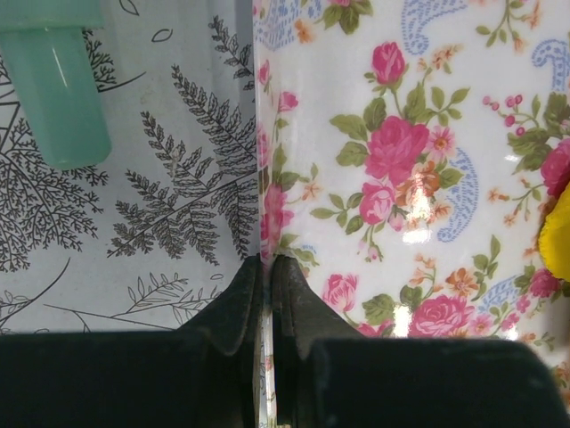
Depth estimate for pixel 522,156, please. ~155 mm
For this image, determine the depth of pixel 139,83. ~123 mm
At what distance from the camera does pixel 107,79 appear? ~120 mm
Check whether the distance from the camera to pixel 498,197 exceeds 100 mm. Yes
